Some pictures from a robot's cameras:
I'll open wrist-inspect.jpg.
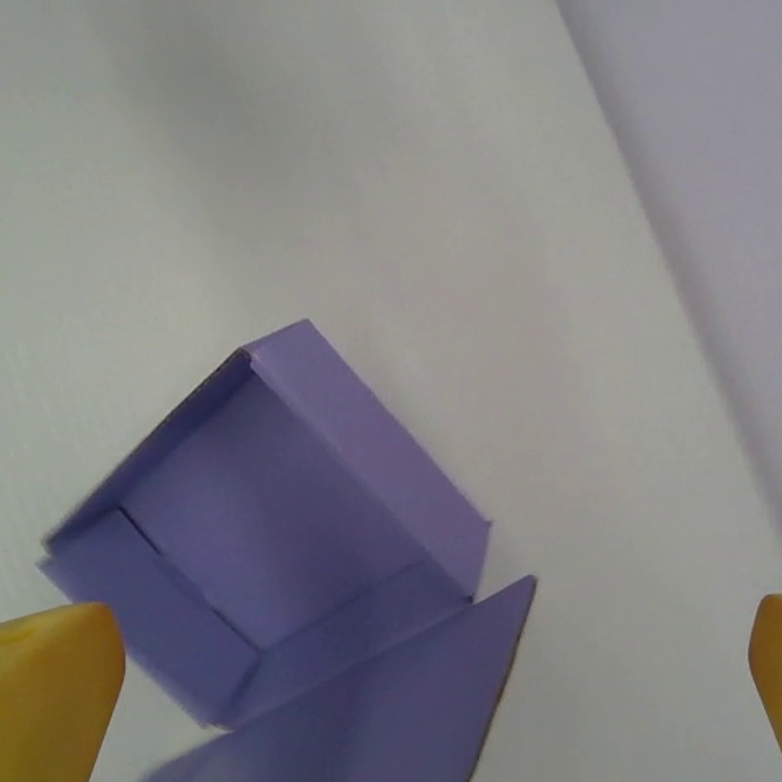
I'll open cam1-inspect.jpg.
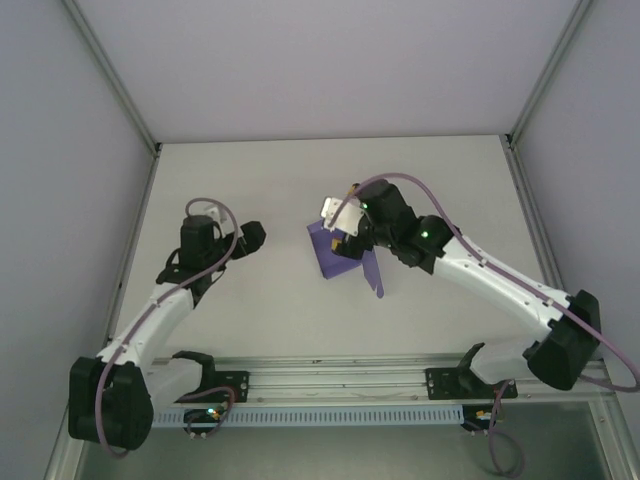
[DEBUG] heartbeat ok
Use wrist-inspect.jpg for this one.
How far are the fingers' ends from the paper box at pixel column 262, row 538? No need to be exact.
around 9 inches
